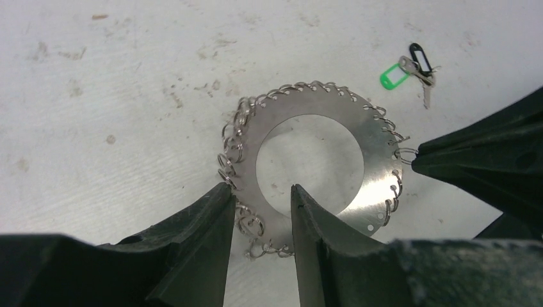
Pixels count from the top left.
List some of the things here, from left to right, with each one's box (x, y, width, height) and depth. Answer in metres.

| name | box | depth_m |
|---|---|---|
| metal plate with rings | [222, 86, 180, 166] | 0.202 |
| green key tag | [380, 63, 29, 27] | 0.330 |
| silver key | [398, 56, 36, 30] | 0.342 |
| black key tag | [409, 43, 23, 34] | 0.352 |
| silver key | [419, 75, 16, 34] | 0.345 |

